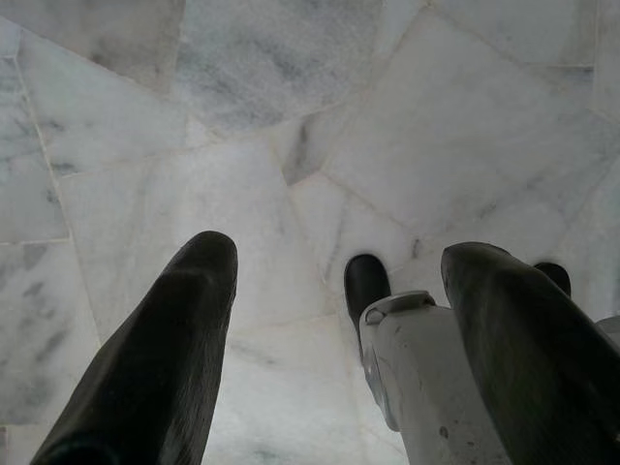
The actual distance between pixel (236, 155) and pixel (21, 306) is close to 456 millimetres.
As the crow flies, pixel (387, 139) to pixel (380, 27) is 177 millimetres.
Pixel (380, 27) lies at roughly 618 millimetres from the camera.
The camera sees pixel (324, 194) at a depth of 630 millimetres.
